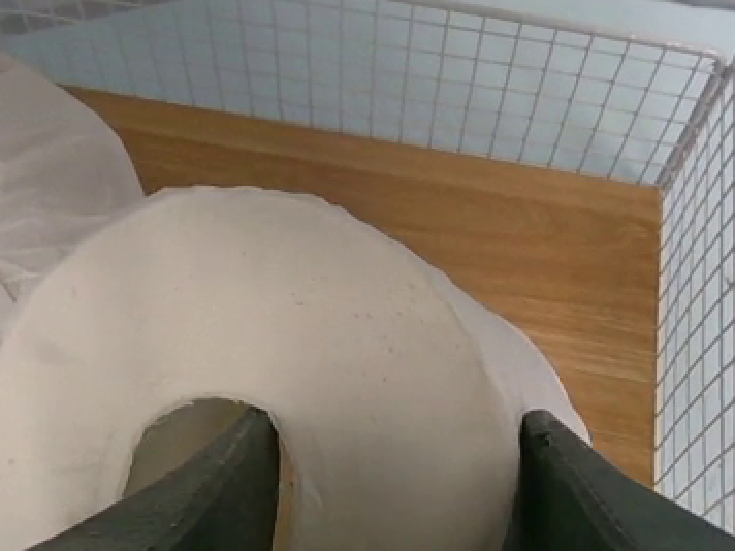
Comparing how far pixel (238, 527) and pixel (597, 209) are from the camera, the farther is pixel (597, 209).
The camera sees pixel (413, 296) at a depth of 0.13 m.
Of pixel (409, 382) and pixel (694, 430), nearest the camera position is pixel (409, 382).
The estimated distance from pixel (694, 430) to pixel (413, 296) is 0.18 m.
